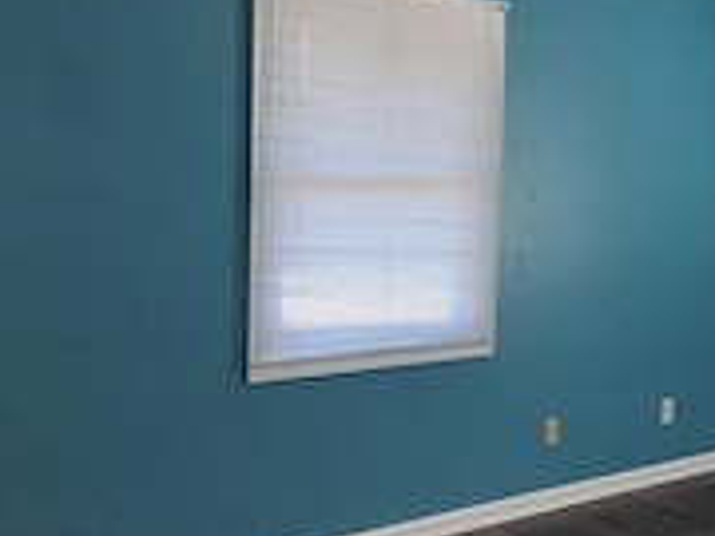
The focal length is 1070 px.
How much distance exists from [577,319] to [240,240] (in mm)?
1493

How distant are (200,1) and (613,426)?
94.1 inches

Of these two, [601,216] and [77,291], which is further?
[601,216]

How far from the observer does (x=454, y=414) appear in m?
4.06

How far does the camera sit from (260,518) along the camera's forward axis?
370 centimetres

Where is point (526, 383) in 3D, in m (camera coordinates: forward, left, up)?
(4.23, -0.68, -0.46)

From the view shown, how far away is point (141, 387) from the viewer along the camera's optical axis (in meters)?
3.49

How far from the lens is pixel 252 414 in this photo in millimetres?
3667

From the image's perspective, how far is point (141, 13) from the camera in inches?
133

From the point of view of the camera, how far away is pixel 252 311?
359 centimetres

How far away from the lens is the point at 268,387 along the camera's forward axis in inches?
145

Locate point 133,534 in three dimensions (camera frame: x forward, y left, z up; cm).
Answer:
(351, 61, -78)

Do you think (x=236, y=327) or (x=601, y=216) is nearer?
(x=236, y=327)

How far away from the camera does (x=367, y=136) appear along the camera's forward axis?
3.73m

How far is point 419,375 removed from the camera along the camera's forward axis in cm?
397

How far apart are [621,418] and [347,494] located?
4.33 ft

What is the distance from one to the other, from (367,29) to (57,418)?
4.99 ft

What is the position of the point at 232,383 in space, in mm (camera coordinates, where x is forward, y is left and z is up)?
(3627, 354, -357)

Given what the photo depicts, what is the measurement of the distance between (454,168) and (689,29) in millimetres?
1410

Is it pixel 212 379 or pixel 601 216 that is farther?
pixel 601 216

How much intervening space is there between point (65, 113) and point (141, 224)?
38cm
